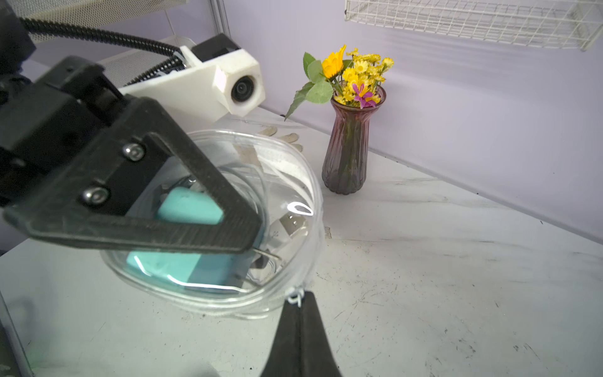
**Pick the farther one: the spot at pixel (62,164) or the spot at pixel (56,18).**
the spot at pixel (56,18)

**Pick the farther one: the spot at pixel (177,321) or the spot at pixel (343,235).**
the spot at pixel (343,235)

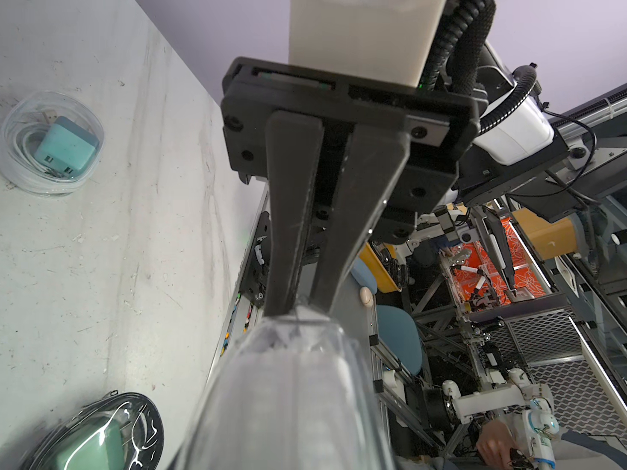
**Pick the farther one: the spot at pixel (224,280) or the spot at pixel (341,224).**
the spot at pixel (224,280)

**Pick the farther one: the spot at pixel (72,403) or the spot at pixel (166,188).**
the spot at pixel (166,188)

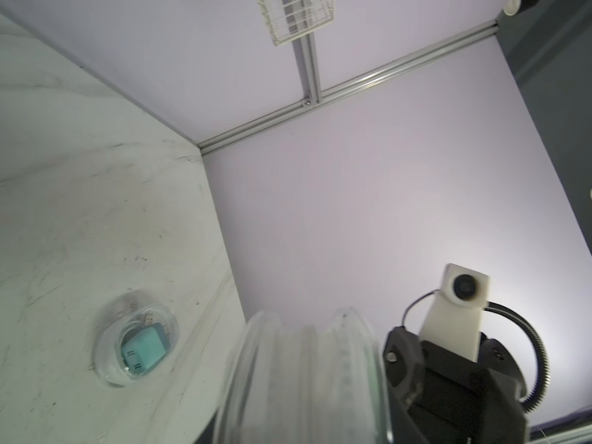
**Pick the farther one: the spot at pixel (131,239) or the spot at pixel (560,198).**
the spot at pixel (560,198)

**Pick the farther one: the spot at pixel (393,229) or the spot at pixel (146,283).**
the spot at pixel (393,229)

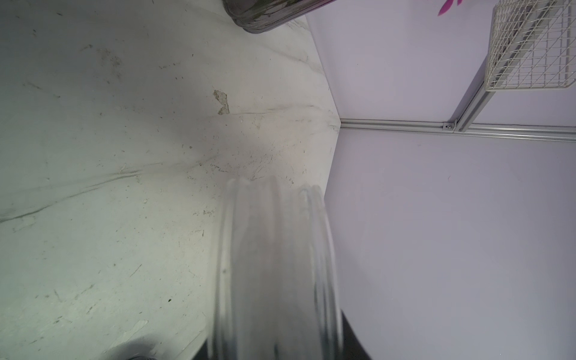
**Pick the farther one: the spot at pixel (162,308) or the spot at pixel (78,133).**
the spot at pixel (162,308)

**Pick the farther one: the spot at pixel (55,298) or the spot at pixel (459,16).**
the spot at pixel (459,16)

